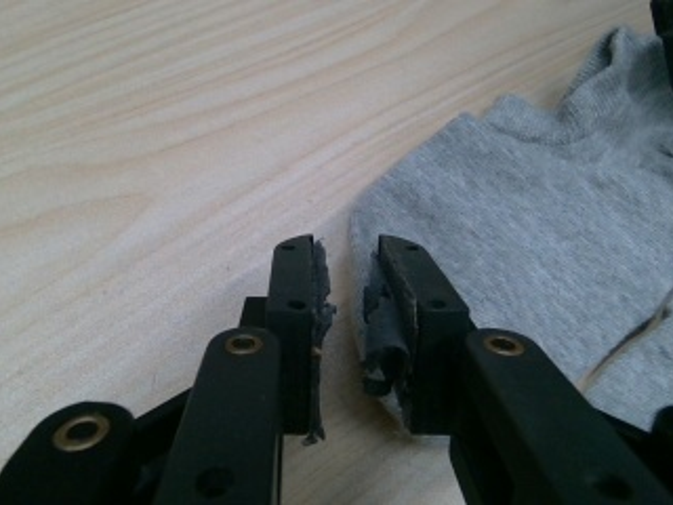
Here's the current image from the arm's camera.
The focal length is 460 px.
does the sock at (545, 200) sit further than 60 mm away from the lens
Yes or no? yes
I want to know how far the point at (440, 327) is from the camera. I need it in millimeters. 75 mm
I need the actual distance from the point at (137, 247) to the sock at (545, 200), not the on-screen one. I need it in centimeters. 11.9 cm
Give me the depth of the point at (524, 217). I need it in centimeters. 13.4 cm
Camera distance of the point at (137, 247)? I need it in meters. 0.122 m
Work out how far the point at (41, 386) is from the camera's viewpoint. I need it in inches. 4.0 in
